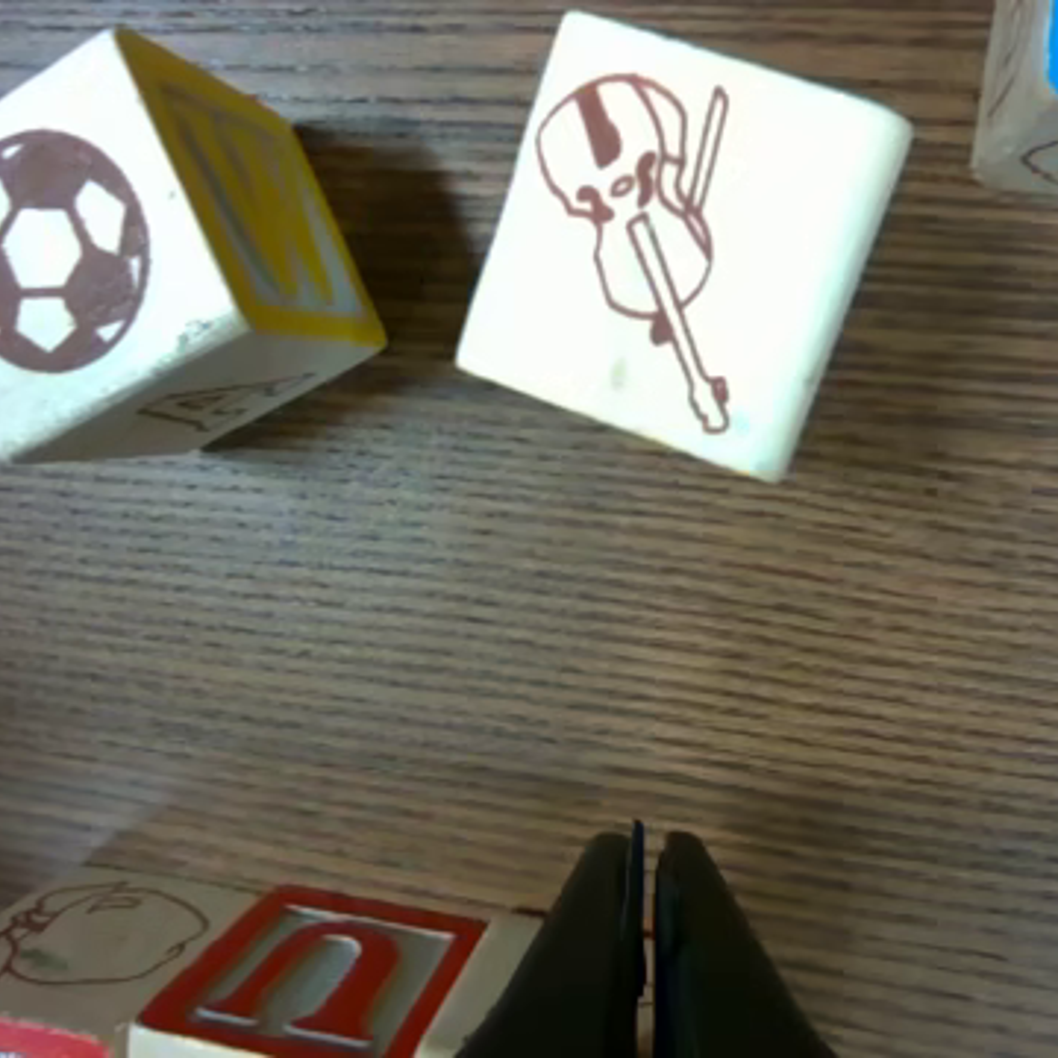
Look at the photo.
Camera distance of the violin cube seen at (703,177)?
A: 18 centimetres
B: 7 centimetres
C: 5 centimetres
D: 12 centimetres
B
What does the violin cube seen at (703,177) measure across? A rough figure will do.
3 centimetres
